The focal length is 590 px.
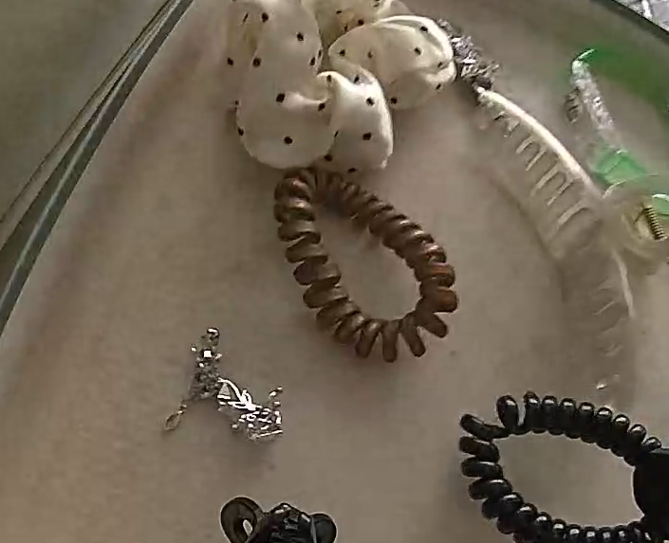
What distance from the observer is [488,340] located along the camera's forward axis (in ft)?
0.559

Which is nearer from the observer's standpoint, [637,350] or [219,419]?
[219,419]

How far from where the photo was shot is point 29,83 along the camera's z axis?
339 mm

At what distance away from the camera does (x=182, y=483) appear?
139mm

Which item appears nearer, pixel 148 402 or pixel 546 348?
pixel 148 402

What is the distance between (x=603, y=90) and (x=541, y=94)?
36mm

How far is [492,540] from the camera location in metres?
0.146

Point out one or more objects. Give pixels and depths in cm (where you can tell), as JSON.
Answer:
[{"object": "white tray", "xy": [75, 496], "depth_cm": 13.3}, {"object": "green bangle", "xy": [664, 126]}, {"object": "polka-dot scrunchie", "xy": [323, 60]}, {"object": "brown spiral tie", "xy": [361, 268]}]

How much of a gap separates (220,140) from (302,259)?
0.057 metres

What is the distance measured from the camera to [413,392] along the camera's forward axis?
0.159 m

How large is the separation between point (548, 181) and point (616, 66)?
0.344 ft

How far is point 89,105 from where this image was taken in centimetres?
39.1

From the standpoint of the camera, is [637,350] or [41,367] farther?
[637,350]

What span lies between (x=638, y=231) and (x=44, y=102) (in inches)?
13.89

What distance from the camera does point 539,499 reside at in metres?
0.153

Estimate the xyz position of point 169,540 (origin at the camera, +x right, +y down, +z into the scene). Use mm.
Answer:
(-42, 67, 133)

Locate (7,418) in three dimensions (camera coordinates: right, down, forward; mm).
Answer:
(-81, 33, 126)

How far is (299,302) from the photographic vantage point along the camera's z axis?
16.5 centimetres
